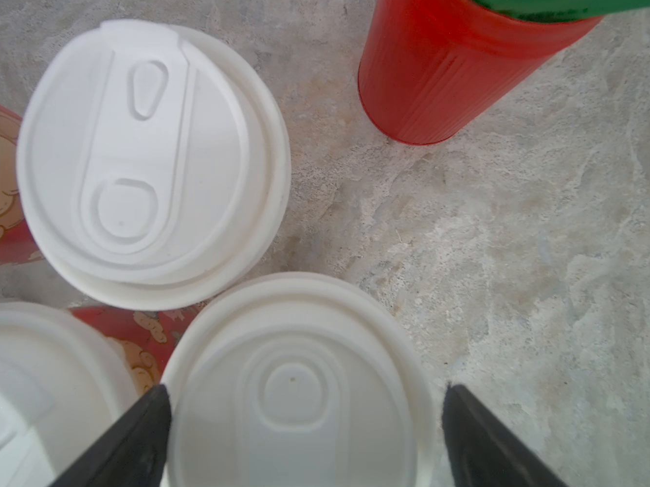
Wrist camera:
Input: If the white-lidded cup at [155, 145] shifted slightly right in the frame, would the horizontal distance between the white-lidded cup at [155, 145] and the white lid at [304, 416] shrink?
Output: Yes
Input: To swap the places of the white lid at [304, 416] and the white-lidded cup at [155, 145], which way in the image must the white-lidded cup at [155, 145] move, left or right?
Output: Right
